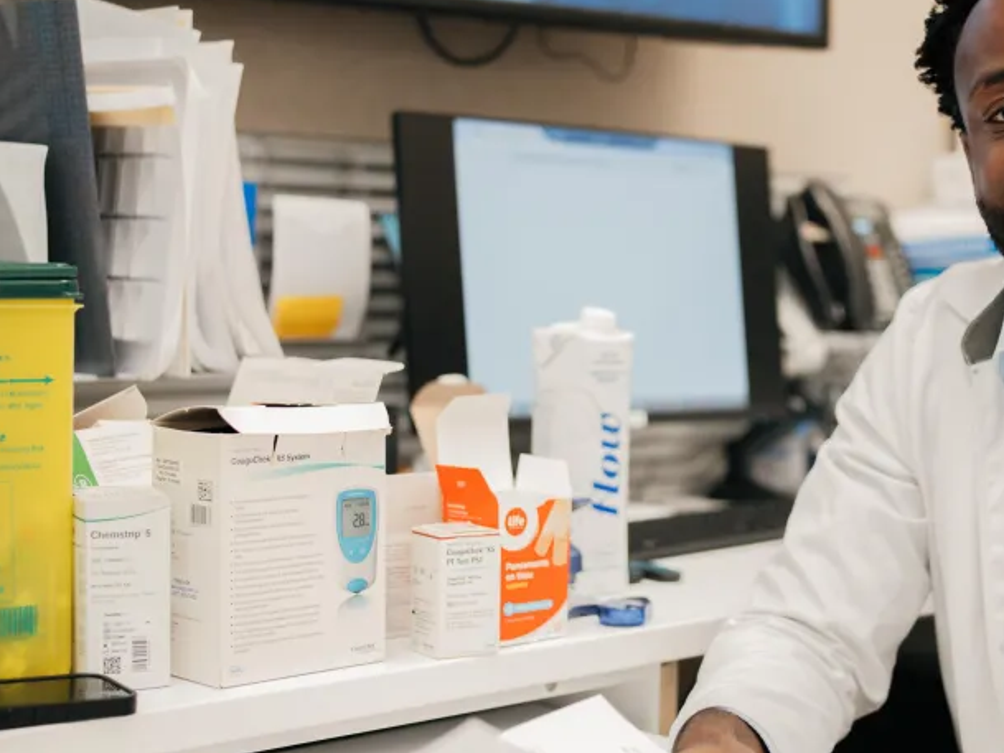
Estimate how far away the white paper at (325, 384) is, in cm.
139.7
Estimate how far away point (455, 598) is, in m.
1.315
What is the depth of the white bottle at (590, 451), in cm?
152.3
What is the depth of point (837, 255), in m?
2.357
